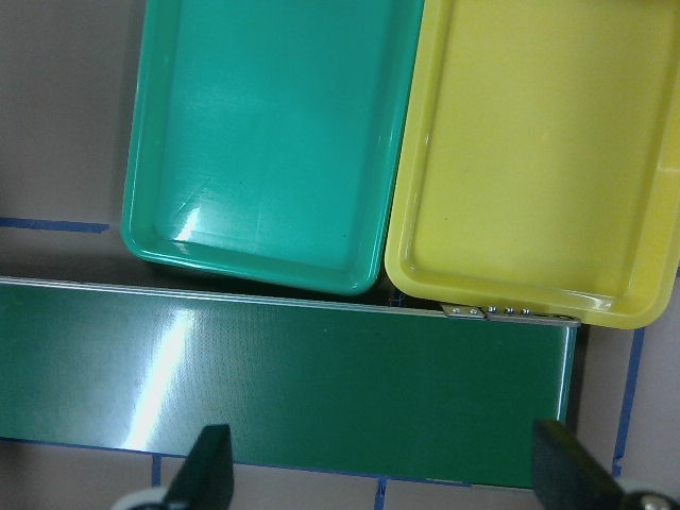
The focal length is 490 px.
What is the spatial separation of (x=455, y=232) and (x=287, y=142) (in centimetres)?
18.5

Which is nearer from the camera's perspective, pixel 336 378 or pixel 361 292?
pixel 336 378

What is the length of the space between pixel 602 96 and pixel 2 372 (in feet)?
2.012

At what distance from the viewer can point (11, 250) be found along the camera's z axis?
1.688 ft

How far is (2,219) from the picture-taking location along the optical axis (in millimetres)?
511

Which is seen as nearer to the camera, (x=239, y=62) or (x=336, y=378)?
(x=336, y=378)

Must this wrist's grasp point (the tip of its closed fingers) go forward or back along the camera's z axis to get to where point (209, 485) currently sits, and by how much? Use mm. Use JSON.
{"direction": "back", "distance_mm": 38}

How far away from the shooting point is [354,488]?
0.528m

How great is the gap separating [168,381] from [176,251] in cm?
12.6

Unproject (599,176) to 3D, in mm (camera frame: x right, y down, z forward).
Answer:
(243, -74, 466)

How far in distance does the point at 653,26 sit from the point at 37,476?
2.556 feet

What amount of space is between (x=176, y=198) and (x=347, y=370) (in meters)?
0.240

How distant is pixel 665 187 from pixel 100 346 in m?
0.540

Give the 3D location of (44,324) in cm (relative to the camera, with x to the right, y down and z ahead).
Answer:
(-27.1, 6.3, 44.8)

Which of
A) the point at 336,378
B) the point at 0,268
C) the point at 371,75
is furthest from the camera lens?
the point at 0,268

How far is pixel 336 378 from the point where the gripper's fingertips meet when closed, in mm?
282

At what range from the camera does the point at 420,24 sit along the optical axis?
0.437 m

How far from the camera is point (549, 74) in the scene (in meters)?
0.456

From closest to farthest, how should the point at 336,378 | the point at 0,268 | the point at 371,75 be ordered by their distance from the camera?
the point at 336,378 < the point at 371,75 < the point at 0,268

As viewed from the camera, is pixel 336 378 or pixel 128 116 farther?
pixel 128 116

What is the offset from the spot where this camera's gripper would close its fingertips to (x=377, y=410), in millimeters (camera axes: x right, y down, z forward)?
(20, 80, 278)

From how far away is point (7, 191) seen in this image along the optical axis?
0.506 m

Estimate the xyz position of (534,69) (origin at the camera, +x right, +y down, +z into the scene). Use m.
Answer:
(0.178, -0.172, 0.457)

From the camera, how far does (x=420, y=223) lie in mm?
482

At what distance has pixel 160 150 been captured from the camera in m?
0.485

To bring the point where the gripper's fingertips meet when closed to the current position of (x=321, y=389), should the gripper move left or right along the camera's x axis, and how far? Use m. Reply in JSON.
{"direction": "left", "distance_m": 0.030}

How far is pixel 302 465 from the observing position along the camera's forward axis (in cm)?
44.9
